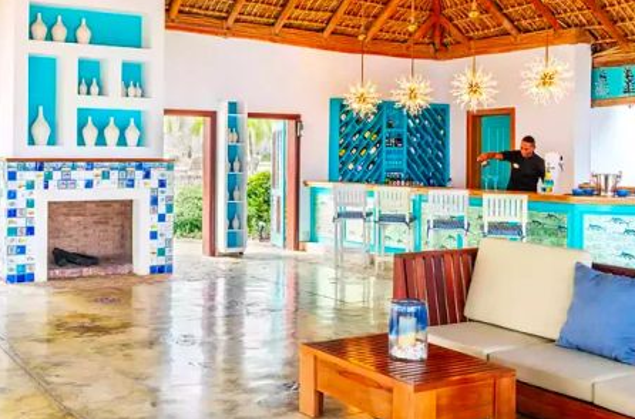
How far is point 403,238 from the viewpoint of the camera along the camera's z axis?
10.1m

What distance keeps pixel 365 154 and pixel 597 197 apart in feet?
14.5

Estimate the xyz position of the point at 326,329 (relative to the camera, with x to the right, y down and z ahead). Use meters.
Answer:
(0.07, 0.90, 6.24)

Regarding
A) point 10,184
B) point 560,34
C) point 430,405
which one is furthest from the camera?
point 560,34

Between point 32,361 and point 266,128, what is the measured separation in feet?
33.6

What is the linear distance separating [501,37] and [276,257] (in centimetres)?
445

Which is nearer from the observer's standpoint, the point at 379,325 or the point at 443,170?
the point at 379,325

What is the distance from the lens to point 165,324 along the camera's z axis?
635 centimetres

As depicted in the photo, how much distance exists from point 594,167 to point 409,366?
9756mm

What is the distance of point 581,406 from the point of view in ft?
12.2

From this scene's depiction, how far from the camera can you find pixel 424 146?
40.7 feet

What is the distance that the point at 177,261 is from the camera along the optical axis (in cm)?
1005

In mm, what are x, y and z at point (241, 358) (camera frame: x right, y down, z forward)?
(-487, 948, 5299)

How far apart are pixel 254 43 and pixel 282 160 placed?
67.7 inches

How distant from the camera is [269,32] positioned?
36.0 feet

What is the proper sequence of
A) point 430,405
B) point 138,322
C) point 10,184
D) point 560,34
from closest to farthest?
point 430,405 → point 138,322 → point 10,184 → point 560,34

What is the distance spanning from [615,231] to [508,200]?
1016 millimetres

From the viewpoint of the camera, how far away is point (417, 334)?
12.6 feet

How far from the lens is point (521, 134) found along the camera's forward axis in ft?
37.9

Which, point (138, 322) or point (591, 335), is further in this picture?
point (138, 322)

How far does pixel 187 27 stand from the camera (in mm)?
10296

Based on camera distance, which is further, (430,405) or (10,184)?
(10,184)

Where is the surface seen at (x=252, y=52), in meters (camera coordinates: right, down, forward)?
(-0.86, -2.08, 10.89)
